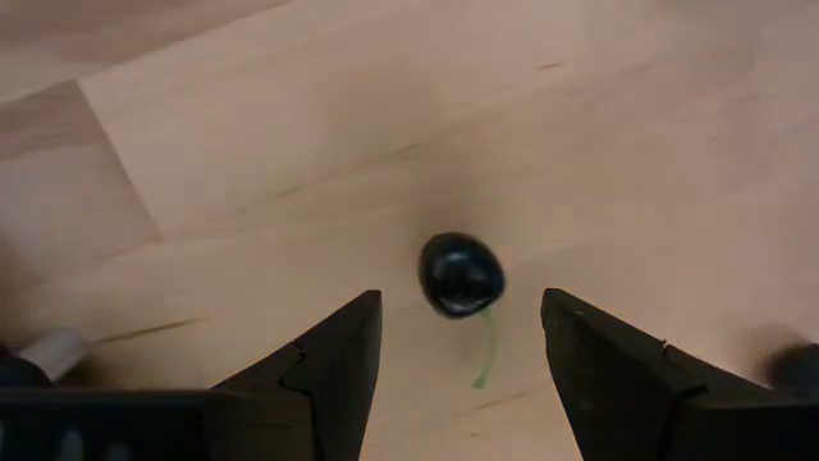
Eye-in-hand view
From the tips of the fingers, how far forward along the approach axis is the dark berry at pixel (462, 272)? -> 0.8 cm.
